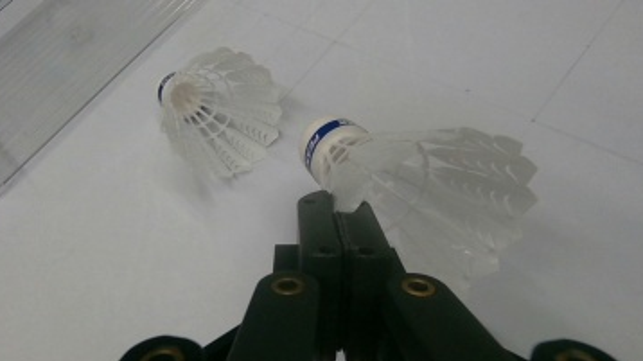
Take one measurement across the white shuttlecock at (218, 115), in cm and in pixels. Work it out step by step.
True size ≈ 6.9 cm
Edge pixels: (171, 142), (274, 84)
Size in the image = √((274 - 171)² + (142 - 84)²) = 118 px
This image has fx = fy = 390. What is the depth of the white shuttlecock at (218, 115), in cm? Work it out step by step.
Distance = focal length · true size / size in the image = 390 · 6.9 / 118 = 22.8 cm
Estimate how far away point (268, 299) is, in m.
0.071
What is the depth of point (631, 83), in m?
0.179
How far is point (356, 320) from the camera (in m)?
0.081
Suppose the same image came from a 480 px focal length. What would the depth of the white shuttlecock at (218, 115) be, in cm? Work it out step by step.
Distance = focal length · true size / size in the image = 480 · 6.9 / 118 = 28.1 cm
